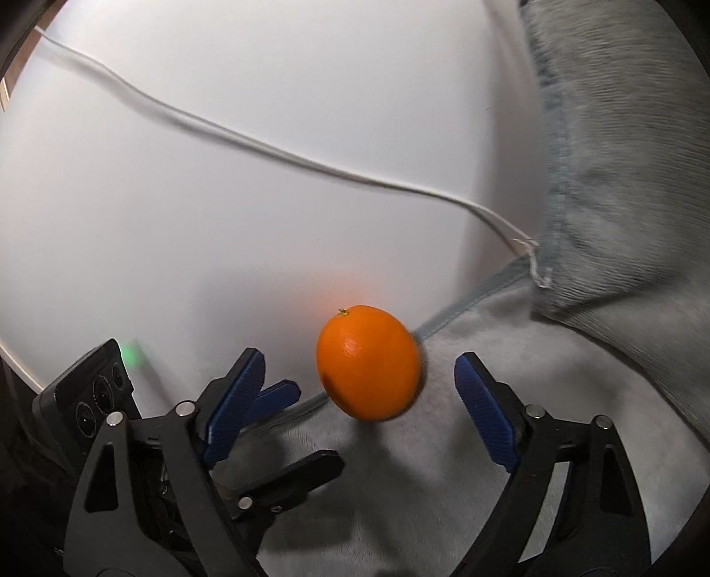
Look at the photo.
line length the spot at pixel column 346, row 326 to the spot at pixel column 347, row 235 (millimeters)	60
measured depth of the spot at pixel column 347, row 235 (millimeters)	180
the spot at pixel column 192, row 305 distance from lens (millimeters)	178
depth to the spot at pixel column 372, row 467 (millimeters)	139
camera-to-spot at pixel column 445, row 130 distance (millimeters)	152
